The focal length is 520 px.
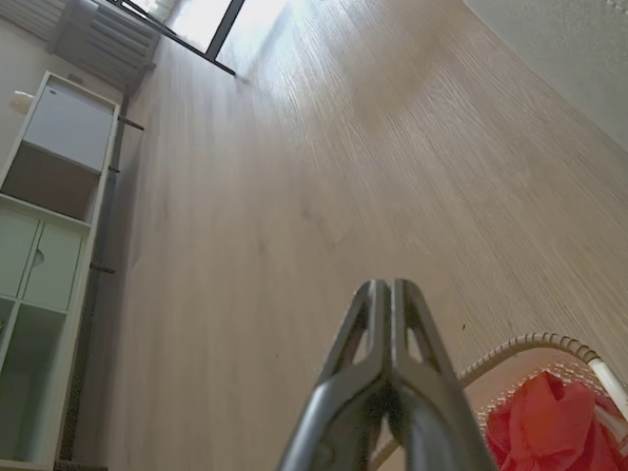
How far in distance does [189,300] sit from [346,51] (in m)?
0.783

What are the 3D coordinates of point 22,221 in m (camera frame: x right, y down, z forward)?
(-1.015, -0.052, 1.968)

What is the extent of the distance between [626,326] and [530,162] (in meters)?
0.242

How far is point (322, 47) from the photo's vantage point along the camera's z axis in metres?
1.315

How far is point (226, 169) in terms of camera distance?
5.295 feet

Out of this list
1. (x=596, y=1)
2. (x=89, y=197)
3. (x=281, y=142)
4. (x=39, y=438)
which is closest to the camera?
(x=596, y=1)

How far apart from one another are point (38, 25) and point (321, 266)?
11.260 feet

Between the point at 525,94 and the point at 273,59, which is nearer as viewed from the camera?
the point at 525,94

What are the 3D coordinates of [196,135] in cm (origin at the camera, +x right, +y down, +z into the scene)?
(-43.3, -37.7, 200.6)

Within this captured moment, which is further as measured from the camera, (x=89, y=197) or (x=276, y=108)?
(x=89, y=197)

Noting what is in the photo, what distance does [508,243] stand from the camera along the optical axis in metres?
0.613

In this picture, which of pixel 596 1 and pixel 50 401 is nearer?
pixel 596 1

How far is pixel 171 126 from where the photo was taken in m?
2.414

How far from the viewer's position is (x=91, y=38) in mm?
3401

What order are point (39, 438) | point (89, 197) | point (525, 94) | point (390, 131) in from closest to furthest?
point (525, 94)
point (390, 131)
point (39, 438)
point (89, 197)

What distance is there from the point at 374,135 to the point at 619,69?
2.467ft

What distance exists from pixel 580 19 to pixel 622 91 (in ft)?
0.136

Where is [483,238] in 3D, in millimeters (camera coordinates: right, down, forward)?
(219, 4, 654)

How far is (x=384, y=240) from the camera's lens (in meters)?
0.832

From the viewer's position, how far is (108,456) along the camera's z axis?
1.599 metres

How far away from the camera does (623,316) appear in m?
0.467

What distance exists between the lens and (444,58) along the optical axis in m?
0.856

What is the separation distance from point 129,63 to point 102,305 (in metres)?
1.917
